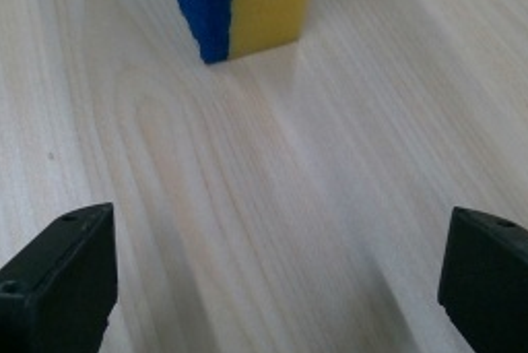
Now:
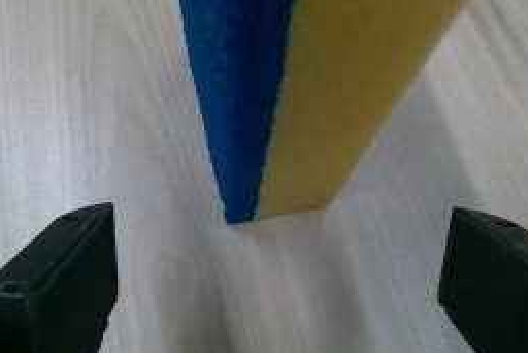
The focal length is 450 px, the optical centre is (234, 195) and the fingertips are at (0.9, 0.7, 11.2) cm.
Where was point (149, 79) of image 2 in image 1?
out of view
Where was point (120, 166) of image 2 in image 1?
[92, 30]
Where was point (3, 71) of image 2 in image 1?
out of view
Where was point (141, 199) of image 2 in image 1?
[116, 55]
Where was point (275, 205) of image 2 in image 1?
[247, 45]
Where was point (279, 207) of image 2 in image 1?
[251, 46]
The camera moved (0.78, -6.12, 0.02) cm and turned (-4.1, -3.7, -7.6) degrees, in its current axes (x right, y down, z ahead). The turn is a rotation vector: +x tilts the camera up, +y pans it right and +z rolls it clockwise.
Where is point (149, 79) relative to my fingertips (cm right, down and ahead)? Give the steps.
Match in image 1: out of view, so can't triangulate
Depth ≈ 15.7 cm
Right of the camera = (x - centre x) * depth / focal length = (149 - 234) * 15.7 / 450 = -3.0 cm
Down from the camera = (y - centre y) * depth / focal length = (79 - 195) * 15.7 / 450 = -4.0 cm
Offset = (right, down, depth) - fingertips = (-3.0, -4.0, 15.7) - (0.9, 0.7, 11.2) = (-3.9, -4.7, 4.5) cm
Would the fingertips close on that exact spot? no
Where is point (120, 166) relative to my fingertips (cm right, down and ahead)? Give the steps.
Match in image 1: (92, 30)
Lens distortion: small
With the camera's turn undone = (92, 30) rotated by (4.1, 3.7, 7.6) degrees = (145, -20)
Disparity in y = -20 - 166 = -186 px
Pixels from centre = -20 - 195 = -215 px
Depth = (focal length * move down - pixels from centre * move ahead) / disparity = (450 * (-6.12) - (-215) * 0.02) / (-186) = (-2754 - (-4.3)) / (-186) = -2749.7 / (-186) = 14.8 cm
Right of the camera = (x - centre x) * depth / focal length = (120 - 234) * 14.8 / 450 = -3.7 cm
Down from the camera = (y - centre y) * depth / focal length = (166 - 195) * 14.8 / 450 = -1.0 cm
Offset = (right, down, depth) - fingertips = (-3.7, -1.0, 14.8) - (0.9, 0.7, 11.2) = (-4.6, -1.7, 3.6) cm
Would the fingertips close on that exact spot? no
